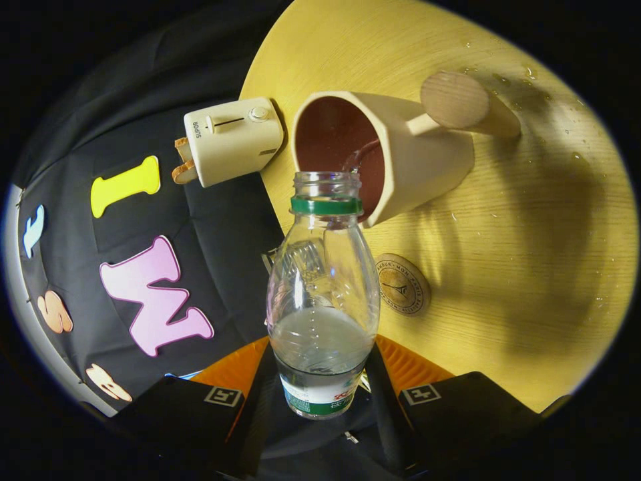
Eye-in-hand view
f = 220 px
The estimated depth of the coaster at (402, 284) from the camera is 269 millimetres.
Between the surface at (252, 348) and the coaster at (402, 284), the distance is 215 millimetres.
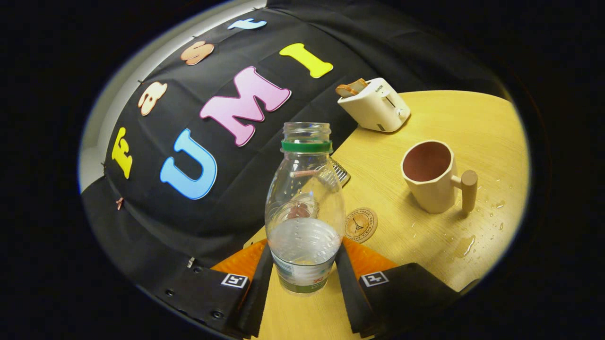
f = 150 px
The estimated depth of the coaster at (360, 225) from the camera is 306 millimetres.
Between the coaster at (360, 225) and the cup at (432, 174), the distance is 192 millimetres.
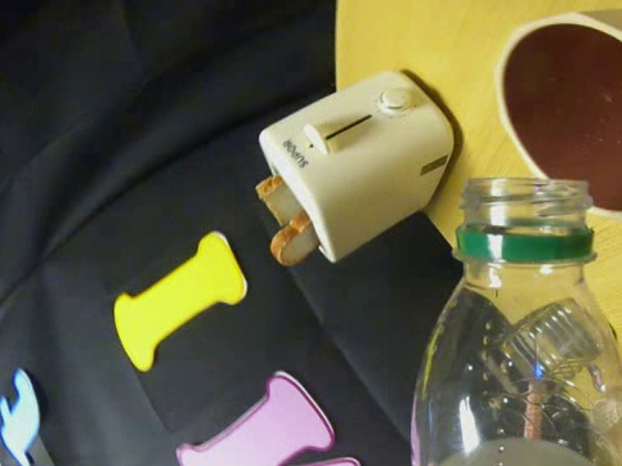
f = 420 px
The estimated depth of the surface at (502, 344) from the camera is 78 millimetres.
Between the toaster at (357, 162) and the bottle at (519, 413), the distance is 327 millimetres.
